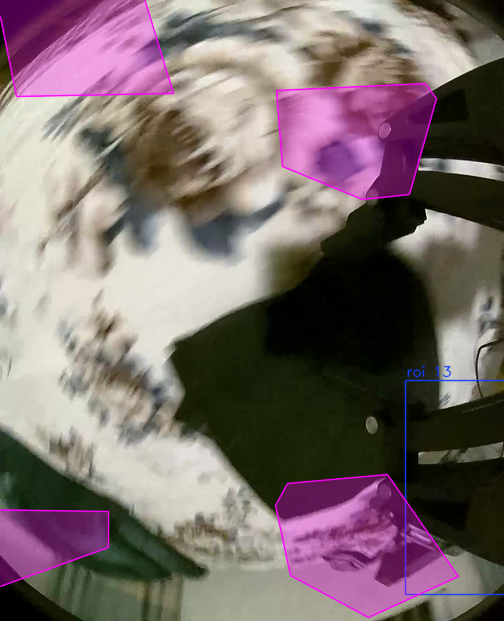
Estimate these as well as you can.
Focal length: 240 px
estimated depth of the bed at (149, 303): 0.21 meters.
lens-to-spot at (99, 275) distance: 0.20 meters.
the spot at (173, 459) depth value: 0.29 meters.
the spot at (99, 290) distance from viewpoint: 0.20 meters.
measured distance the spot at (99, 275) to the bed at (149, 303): 0.06 meters.
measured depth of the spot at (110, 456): 0.30 meters.
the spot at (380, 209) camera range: 0.07 meters.
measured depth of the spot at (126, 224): 0.18 meters.
